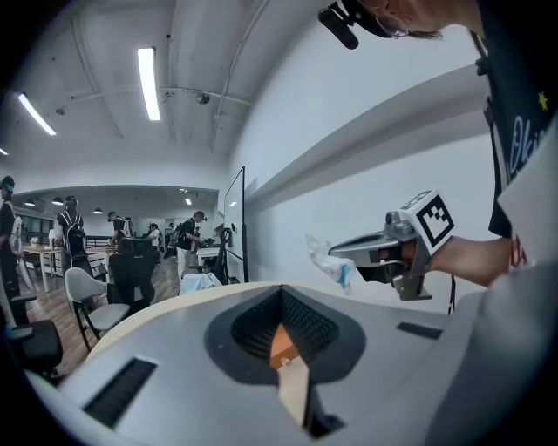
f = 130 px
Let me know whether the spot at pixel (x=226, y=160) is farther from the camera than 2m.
yep
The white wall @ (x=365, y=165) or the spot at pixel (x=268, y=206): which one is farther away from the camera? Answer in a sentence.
Given the white wall @ (x=365, y=165) and the spot at pixel (x=268, y=206), the farther one from the lens is the spot at pixel (x=268, y=206).
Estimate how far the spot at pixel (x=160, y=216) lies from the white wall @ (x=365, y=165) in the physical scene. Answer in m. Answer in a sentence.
The white wall @ (x=365, y=165) and the spot at pixel (x=160, y=216) are 5.95m apart.
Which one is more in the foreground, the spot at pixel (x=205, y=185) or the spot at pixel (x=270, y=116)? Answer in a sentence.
Of the spot at pixel (x=270, y=116) and the spot at pixel (x=205, y=185), the one nearer the lens is the spot at pixel (x=270, y=116).
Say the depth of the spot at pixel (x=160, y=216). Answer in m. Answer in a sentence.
The camera is separated from the spot at pixel (x=160, y=216) by 3.97m.
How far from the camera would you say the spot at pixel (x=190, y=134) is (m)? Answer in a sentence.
In camera coordinates, the spot at pixel (x=190, y=134) has a depth of 2.34m.
